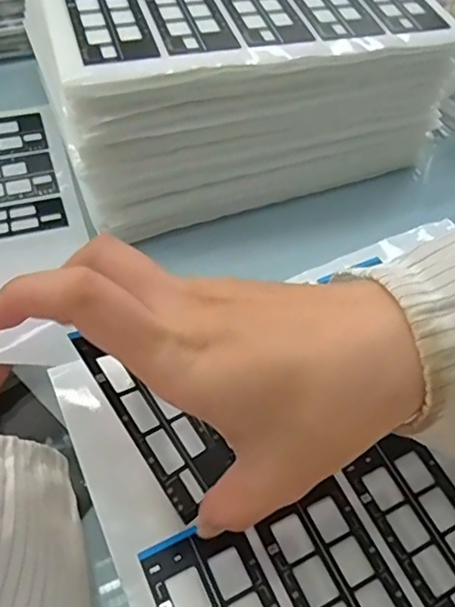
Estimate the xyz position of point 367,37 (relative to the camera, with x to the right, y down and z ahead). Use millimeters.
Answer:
(93, -176, 369)

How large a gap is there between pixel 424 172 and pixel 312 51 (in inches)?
6.95

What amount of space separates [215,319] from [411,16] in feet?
1.016

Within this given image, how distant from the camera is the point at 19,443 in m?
0.257

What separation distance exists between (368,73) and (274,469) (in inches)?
11.04

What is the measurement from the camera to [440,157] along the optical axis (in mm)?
484

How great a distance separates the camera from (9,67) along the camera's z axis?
1.616ft

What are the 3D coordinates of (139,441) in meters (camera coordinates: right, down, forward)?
(-0.035, 0.055, 0.232)

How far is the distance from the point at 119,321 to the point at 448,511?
7.40 inches

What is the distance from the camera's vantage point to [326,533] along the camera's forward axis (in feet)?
0.862

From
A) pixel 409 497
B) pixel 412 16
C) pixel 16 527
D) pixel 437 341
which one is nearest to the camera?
pixel 437 341

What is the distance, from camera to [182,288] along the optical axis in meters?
0.208

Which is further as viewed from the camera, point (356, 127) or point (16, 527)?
point (356, 127)

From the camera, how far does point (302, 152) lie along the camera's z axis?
0.407 metres

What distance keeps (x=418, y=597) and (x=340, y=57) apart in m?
0.298

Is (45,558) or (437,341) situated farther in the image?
(45,558)

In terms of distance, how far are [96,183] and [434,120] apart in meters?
0.269

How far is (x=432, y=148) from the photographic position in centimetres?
47.8

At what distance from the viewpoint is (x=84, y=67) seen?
0.323m

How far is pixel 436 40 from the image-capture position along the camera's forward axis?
14.69 inches

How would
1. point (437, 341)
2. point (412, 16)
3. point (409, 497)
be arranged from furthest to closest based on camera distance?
point (412, 16) > point (409, 497) > point (437, 341)

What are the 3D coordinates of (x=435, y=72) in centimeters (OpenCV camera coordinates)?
(14.9, -16.5, 40.0)

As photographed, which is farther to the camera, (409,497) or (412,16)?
(412,16)
